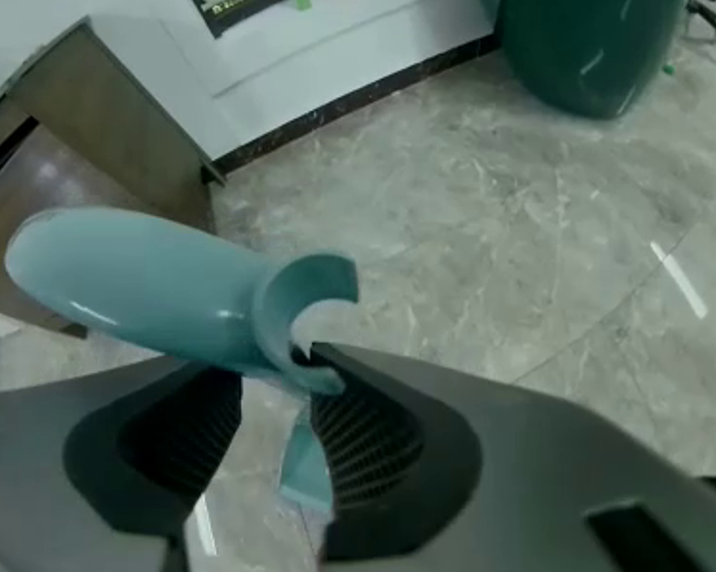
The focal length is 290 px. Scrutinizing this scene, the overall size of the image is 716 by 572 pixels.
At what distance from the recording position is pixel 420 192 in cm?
87.4

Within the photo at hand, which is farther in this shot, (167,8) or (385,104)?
(385,104)

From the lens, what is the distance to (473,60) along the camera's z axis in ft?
3.422

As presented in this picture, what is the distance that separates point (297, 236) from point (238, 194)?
336mm

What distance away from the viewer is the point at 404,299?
778 mm

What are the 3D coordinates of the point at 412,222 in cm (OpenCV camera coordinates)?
(16.1, -17.6, 84.4)

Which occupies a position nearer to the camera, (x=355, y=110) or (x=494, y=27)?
(x=494, y=27)

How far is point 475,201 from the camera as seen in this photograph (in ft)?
2.744

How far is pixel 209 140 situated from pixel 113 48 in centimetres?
46.7

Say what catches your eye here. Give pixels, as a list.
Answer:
- teal handle [157,282]

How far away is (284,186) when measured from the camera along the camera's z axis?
0.963 meters

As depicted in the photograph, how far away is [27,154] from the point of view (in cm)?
24.3

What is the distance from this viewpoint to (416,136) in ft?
3.115

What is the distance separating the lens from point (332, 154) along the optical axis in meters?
0.982

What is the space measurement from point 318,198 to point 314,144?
10.41 inches

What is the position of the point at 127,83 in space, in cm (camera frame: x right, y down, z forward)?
(-60.3, -53.3, 48.3)

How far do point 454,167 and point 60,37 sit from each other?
1122 millimetres

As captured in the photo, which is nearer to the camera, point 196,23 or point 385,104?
point 196,23
